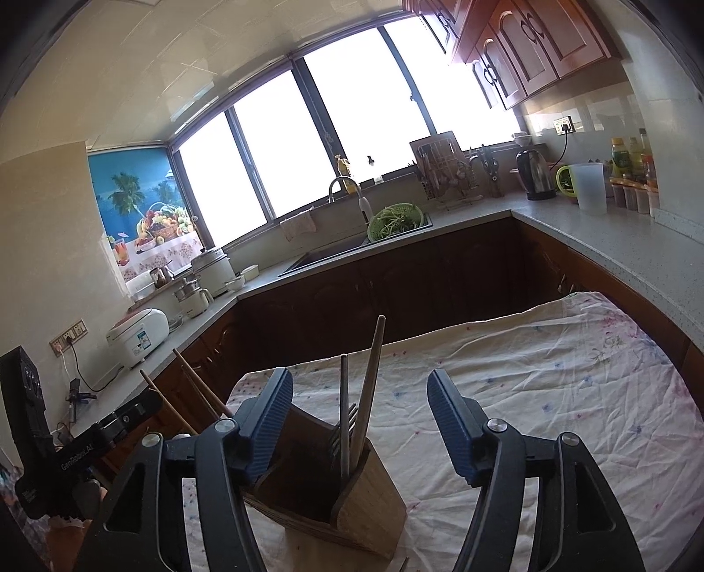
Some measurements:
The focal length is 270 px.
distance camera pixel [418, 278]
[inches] About 46.0 inches.
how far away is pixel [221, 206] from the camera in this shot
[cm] About 198.0 centimetres.
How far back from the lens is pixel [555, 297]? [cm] About 73.2 centimetres.
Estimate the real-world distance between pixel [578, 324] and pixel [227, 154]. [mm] About 2357 millimetres.
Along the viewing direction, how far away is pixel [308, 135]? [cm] About 163.8 centimetres.
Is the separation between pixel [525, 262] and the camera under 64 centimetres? No.
